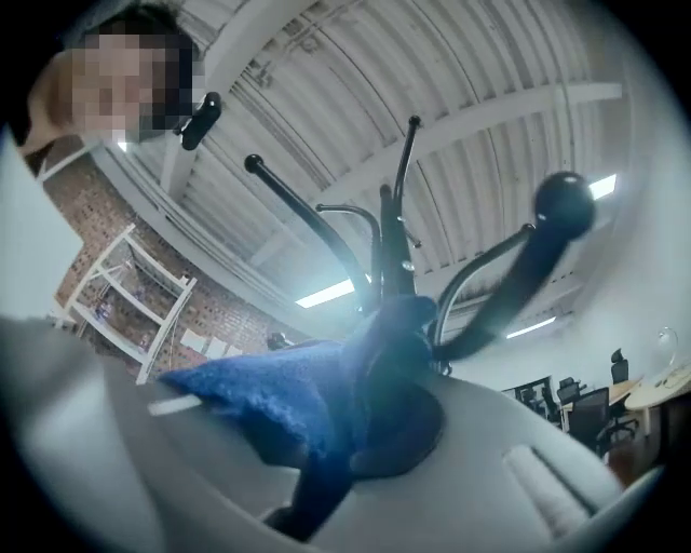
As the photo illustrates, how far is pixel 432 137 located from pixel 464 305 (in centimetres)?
254.5

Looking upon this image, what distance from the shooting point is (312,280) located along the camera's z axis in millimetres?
2743

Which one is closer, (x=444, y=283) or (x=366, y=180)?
(x=366, y=180)

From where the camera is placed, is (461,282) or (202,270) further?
(202,270)

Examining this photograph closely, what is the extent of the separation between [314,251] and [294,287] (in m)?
1.092

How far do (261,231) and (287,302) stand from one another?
48.72 inches

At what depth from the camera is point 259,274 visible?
7.472 feet

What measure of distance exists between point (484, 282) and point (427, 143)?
2.397 m

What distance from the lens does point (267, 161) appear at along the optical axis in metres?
1.411

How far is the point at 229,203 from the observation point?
180.9 cm

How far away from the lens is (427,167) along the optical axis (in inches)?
51.10

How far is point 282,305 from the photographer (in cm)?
270.3

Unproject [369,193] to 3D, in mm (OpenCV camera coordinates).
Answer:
(211, -813, 1585)

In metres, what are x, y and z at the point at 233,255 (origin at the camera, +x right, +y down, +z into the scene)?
(-1.643, -0.241, 2.030)

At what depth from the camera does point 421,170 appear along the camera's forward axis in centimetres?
132.3

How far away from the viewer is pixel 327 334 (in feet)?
11.143

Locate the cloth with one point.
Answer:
(283, 396)

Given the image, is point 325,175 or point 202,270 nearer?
point 325,175
